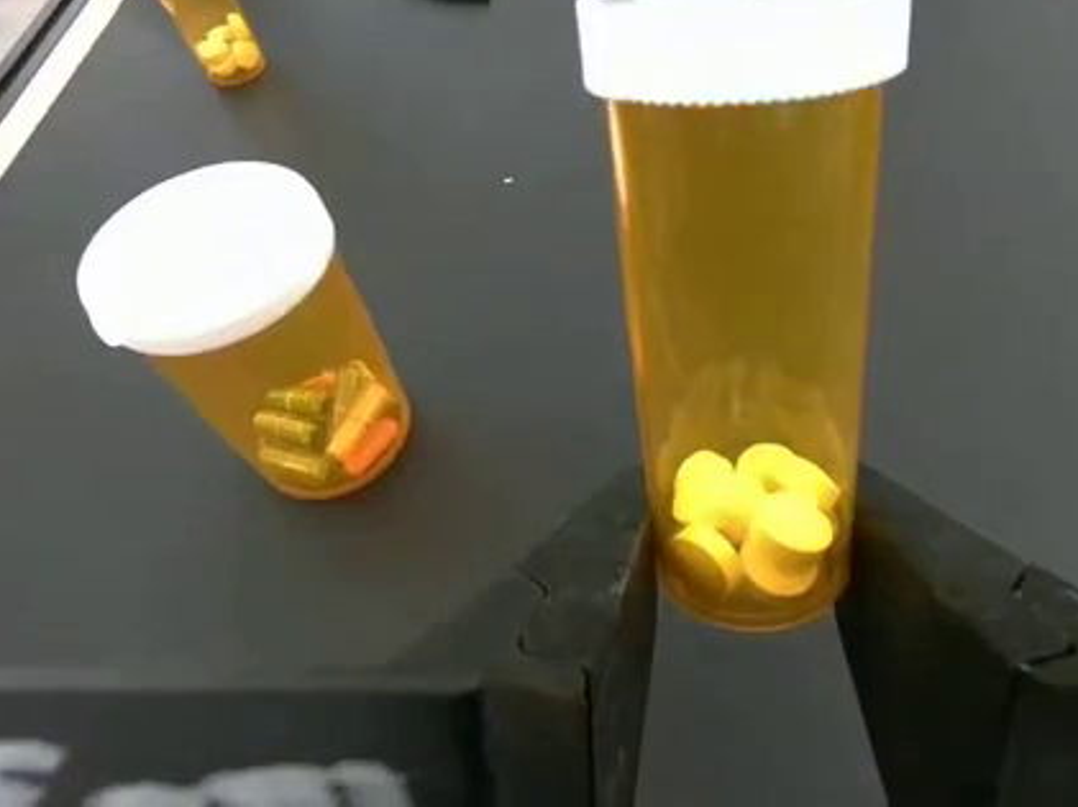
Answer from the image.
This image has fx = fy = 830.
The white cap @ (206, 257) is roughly 4.4 cm across.
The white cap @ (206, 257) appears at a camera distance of 15.3 cm.
